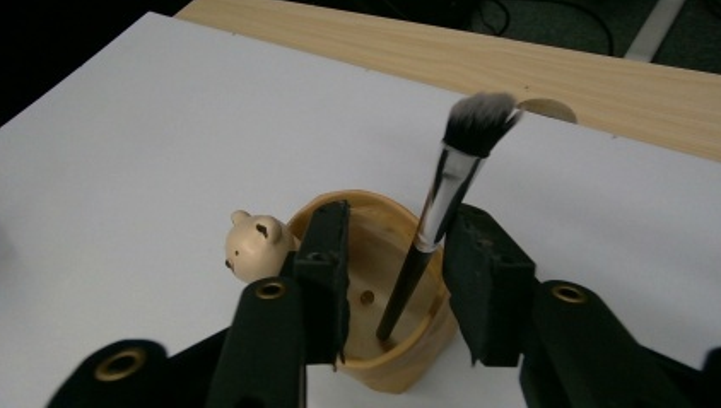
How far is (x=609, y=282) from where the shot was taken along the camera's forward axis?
0.625ft

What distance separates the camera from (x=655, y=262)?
190 millimetres

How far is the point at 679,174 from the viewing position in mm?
211

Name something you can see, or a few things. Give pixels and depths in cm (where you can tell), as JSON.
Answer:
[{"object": "round wooden cup", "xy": [375, 246], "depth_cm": 19.2}, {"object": "makeup brush", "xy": [426, 229]}]

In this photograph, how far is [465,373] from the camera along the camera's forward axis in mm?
185

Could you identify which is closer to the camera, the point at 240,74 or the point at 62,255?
the point at 62,255

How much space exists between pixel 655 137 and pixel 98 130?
0.509m

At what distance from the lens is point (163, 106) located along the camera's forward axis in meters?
0.390

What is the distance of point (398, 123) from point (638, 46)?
1298 mm

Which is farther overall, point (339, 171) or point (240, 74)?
point (240, 74)

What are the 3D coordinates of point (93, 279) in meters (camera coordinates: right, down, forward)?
(-0.207, 0.058, 0.285)

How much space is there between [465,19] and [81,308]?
5.016ft

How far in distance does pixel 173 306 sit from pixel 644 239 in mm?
289

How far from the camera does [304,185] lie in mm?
279

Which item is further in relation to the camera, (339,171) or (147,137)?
(147,137)

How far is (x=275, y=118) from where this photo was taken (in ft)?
1.080

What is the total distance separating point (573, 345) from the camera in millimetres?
55

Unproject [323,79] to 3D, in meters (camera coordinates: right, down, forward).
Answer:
(-0.034, -0.115, 0.342)
